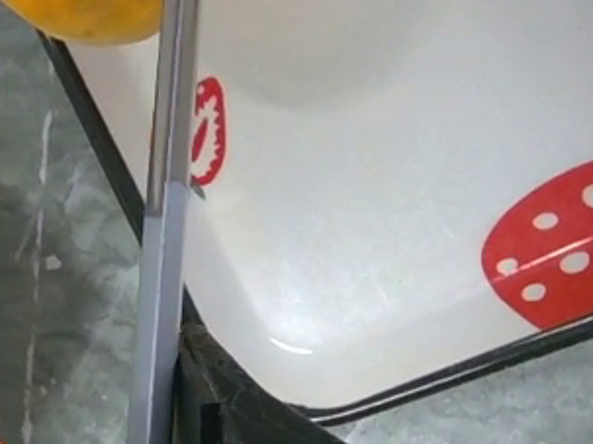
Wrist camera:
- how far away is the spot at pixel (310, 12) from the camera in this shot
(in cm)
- The camera is 27.4 centimetres from the spot at pixel (310, 12).
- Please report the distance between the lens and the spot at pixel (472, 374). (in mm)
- Approximately 266 millimetres.
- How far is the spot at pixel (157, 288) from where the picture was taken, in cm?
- 12.5 centimetres.
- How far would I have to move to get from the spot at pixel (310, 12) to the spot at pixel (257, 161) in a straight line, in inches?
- It's about 2.0 inches.
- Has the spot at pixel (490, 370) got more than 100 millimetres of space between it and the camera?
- yep
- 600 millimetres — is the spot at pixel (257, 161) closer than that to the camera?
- yep
